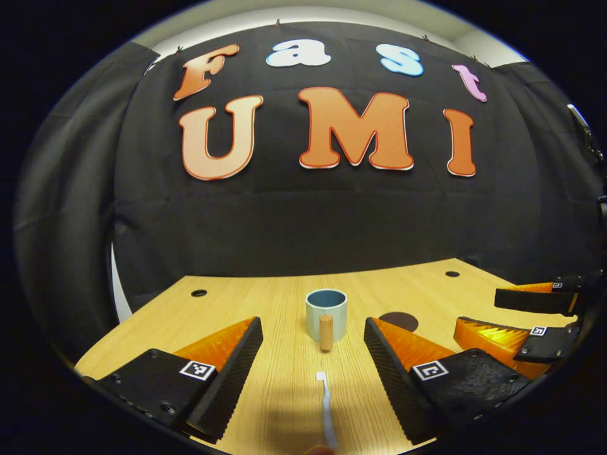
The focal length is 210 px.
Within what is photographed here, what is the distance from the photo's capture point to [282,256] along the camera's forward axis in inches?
26.02

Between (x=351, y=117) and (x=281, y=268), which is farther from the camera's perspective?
(x=281, y=268)

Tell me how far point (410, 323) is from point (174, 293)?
644 mm

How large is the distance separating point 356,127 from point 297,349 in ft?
2.146

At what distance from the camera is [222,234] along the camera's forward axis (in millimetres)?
639

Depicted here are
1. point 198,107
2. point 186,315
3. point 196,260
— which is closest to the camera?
point 186,315

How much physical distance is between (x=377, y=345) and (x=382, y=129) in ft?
2.093

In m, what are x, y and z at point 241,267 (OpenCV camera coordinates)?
(-0.218, 0.158, 0.676)

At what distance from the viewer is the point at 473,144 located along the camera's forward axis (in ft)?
1.566

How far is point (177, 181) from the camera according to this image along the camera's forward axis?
1.920ft

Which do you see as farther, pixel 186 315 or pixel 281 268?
pixel 281 268

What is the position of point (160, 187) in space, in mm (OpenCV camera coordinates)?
(-521, -168, 589)

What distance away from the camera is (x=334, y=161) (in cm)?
56.2

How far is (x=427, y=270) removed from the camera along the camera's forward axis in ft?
1.881

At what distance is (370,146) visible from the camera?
54.7 centimetres

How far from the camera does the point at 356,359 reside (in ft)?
0.841

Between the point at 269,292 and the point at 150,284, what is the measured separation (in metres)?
0.579

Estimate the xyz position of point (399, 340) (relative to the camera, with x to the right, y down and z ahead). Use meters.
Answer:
(0.057, 0.077, 0.093)

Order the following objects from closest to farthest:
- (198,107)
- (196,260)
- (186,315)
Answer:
(186,315)
(198,107)
(196,260)

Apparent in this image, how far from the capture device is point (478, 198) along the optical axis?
52.6 cm

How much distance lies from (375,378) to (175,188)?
784 mm

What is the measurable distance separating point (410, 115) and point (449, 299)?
64.2 centimetres
